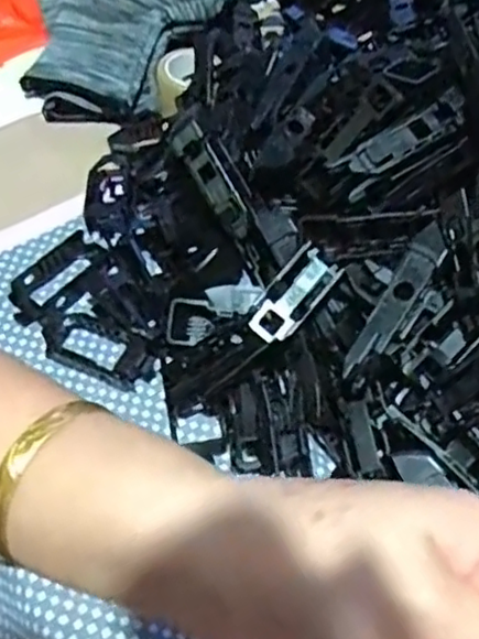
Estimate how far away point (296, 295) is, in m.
0.27
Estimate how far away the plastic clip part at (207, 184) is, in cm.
30.6
